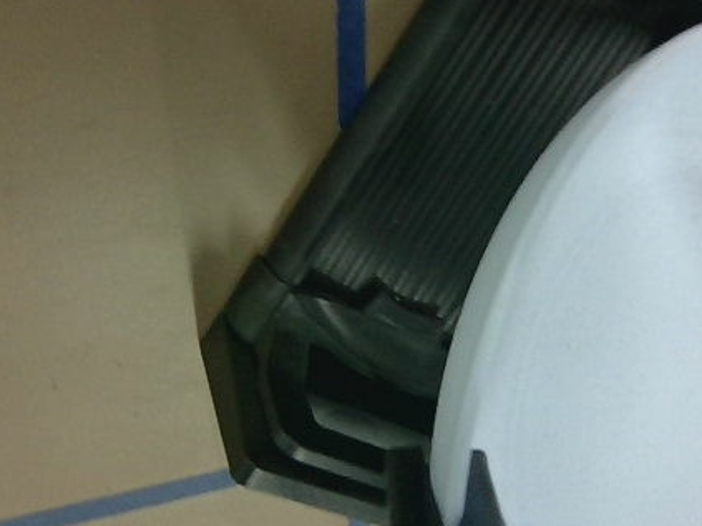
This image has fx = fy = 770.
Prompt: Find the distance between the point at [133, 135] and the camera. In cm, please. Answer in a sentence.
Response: From where the picture was taken, the point at [133, 135] is about 27.1 centimeters away.

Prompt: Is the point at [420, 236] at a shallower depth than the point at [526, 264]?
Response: no

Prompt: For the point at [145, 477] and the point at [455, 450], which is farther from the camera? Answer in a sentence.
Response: Seen from the camera, of the point at [145, 477] and the point at [455, 450] the further one is the point at [145, 477].

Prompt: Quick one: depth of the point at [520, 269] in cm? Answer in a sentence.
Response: From the lens, the point at [520, 269] is about 14.7 centimeters away.

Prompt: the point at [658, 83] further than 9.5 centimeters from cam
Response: yes

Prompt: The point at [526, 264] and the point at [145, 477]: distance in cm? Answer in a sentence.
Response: Going straight from the point at [526, 264] to the point at [145, 477] covers 23.6 centimeters.

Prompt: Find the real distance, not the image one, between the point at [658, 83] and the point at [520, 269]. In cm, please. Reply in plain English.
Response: Straight-line distance, the point at [658, 83] to the point at [520, 269]: 5.5 centimeters.

